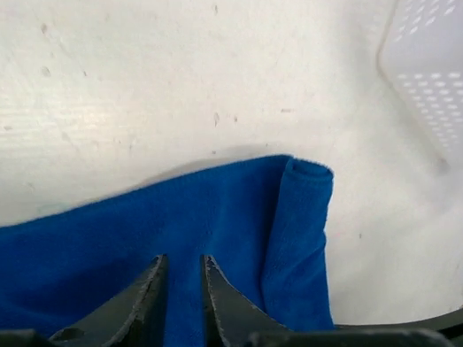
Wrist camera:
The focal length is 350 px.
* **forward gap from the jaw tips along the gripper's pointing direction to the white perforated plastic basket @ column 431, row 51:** 0.178 metres
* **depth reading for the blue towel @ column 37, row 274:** 0.153 metres
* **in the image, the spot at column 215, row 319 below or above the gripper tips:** below
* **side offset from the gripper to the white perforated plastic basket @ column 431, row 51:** right: 0.183 metres
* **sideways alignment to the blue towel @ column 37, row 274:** left: 0.066 metres
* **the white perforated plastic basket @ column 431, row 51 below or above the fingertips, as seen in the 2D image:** above
